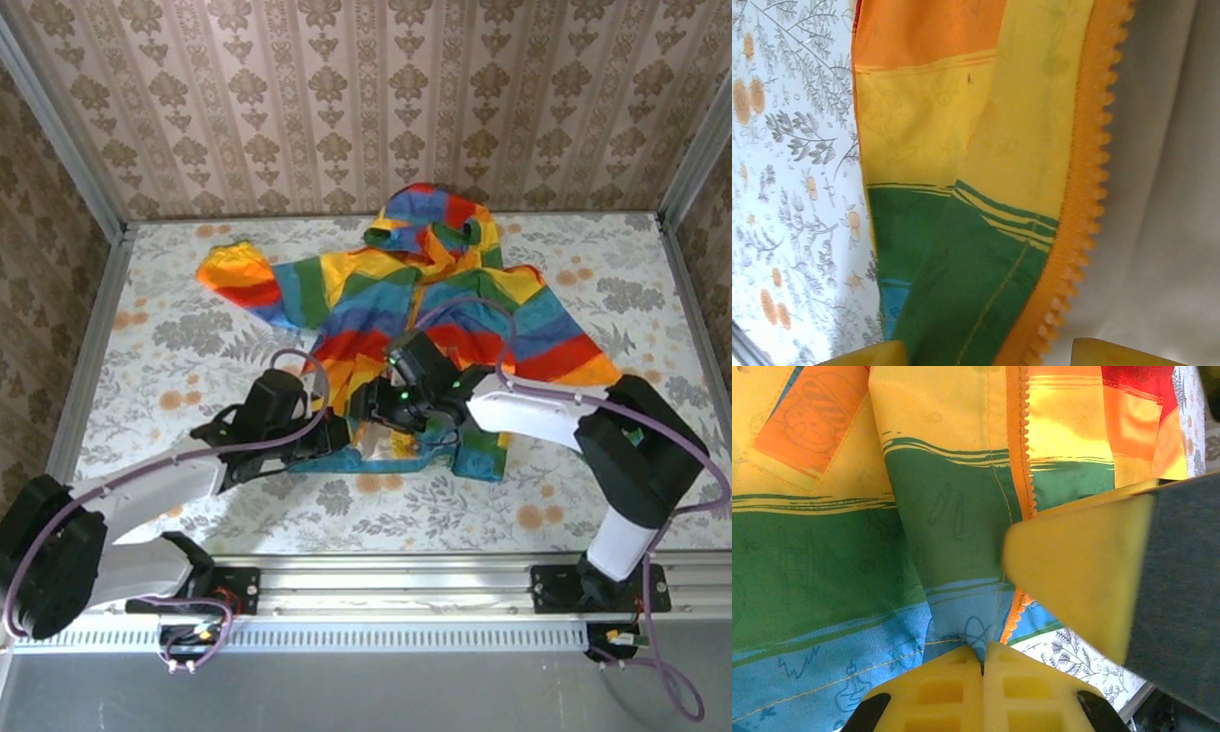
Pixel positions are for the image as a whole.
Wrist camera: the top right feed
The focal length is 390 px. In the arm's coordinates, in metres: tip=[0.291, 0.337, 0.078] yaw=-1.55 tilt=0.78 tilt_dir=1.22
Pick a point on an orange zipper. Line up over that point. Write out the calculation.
Orange zipper: at (1081, 203)
Spot straight below the gripper: (990, 358)
Offset right in the picture: about 0.016 m
Offset up in the picture: about 0.038 m
Picture right, in the arm's axes = (cos(yaw), sin(yaw)) = (cos(-1.55), sin(-1.55)) = (0.021, -1.000)
Picture up, in the arm's axes = (-sin(yaw), cos(yaw)) = (1.000, 0.021)
Move = offset right * picture right + offset up * picture up = 0.016 * (0.021, -1.000) + 0.038 * (1.000, 0.021) = (0.038, -0.015) m
New position = tip + move = (0.291, 0.337) + (0.038, -0.015) = (0.329, 0.322) m
Length of the move = sqrt(0.038^2 + (-0.015)^2) = 0.041 m
Already lined up (within 0.02 m)? 0.041 >= 0.02, so no
